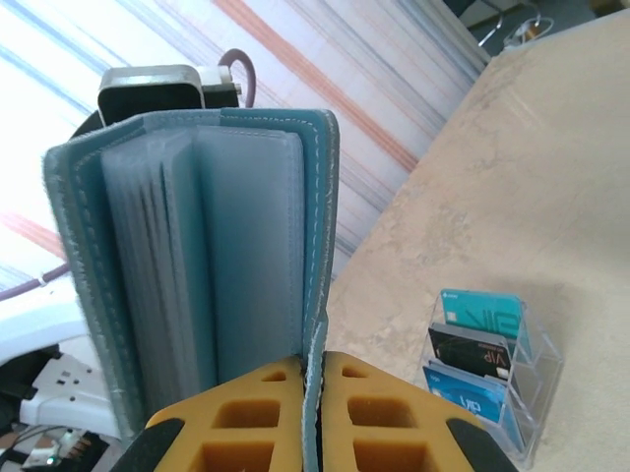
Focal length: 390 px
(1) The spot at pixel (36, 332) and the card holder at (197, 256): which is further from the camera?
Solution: the spot at pixel (36, 332)
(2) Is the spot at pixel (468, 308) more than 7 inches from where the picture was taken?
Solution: yes
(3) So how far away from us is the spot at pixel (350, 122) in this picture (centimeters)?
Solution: 78 centimeters
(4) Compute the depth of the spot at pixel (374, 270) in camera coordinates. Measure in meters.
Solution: 0.66 meters
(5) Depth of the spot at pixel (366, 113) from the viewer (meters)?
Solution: 0.78 meters
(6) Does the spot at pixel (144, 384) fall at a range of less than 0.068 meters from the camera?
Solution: no
